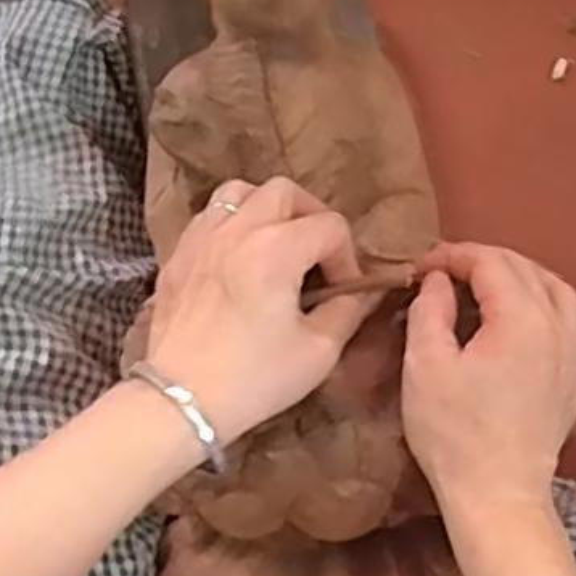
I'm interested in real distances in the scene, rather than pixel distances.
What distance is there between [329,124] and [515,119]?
23.7cm

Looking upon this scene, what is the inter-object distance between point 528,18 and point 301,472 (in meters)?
0.439

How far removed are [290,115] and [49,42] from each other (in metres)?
0.183

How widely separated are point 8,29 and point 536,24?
37.4 centimetres

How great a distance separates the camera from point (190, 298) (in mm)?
417

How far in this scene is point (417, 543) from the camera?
47.1cm

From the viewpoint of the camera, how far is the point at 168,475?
0.385 metres

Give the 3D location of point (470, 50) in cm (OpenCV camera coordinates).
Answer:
(13.3, -17.3, 69.9)

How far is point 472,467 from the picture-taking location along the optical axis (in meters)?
0.385

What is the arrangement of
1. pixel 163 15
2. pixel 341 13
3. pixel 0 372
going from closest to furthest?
1. pixel 0 372
2. pixel 163 15
3. pixel 341 13

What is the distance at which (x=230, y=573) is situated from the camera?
1.553 feet

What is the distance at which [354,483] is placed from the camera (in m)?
0.423

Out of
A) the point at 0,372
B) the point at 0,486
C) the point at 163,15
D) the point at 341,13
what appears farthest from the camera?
the point at 341,13

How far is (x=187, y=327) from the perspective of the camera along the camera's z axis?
410 mm

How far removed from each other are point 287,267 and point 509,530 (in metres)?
0.137

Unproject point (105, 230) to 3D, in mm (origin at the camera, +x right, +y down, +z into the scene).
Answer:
(-103, -33, 564)

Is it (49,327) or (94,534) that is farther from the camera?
(49,327)

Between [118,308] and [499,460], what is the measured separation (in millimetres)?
242

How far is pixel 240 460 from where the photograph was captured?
1.415ft

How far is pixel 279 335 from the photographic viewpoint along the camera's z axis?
1.332 ft

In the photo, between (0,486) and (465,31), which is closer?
(0,486)

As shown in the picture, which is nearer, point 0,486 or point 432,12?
point 0,486

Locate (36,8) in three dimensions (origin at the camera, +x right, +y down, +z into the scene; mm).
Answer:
(-155, -173, 608)
